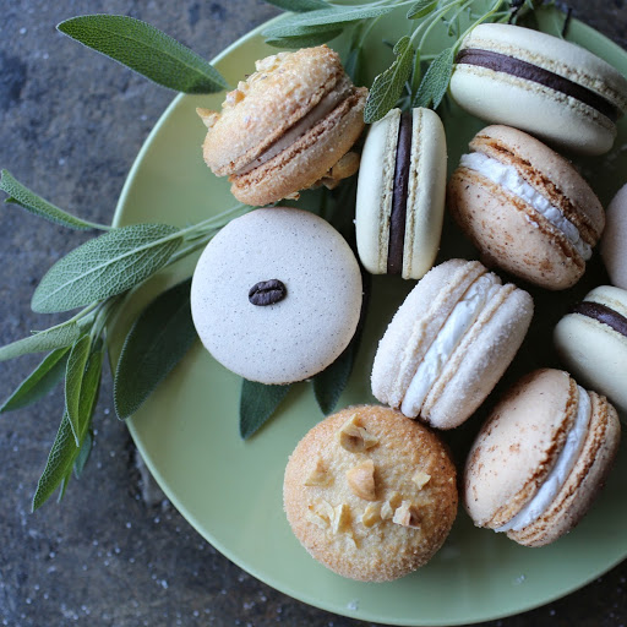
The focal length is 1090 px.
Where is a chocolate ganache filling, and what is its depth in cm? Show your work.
Location: (536, 77)
Edges: (459, 50), (617, 109)
Apparent size = √((617 − 459)² + (109 − 50)²) = 169 px
Physical size ≈ 4.2 cm
Depth = focal length × physical size ÷ apparent size = 1090 × 4.2 ÷ 169 = 27.1 cm
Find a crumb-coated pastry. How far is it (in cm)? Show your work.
Location: (370, 494)
Edges: (315, 426), (426, 561)
Apparent size = √((426 − 315)² + (561 − 426)²) = 175 px
Physical size ≈ 4.5 cm
Depth = focal length × physical size ÷ apparent size = 1090 × 4.5 ÷ 175 = 28.0 cm
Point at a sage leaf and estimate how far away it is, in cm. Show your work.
Location: (146, 52)
Edges: (66, 20), (227, 87)
Apparent size = √((227 − 66)² + (87 − 20)²) = 174 px
Physical size ≈ 4.7 cm
Depth = focal length × physical size ÷ apparent size = 1090 × 4.7 ÷ 174 = 29.4 cm
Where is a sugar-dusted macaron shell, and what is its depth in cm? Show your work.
Location: (288, 319)
Edges: (249, 379), (306, 212)
Apparent size = √((306 − 249)² + (379 − 212)²) = 176 px
Physical size ≈ 4.8 cm
Depth = focal length × physical size ÷ apparent size = 1090 × 4.8 ÷ 176 = 29.7 cm
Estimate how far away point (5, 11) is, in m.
0.35
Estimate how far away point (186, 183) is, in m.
0.32
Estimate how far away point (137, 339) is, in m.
0.31
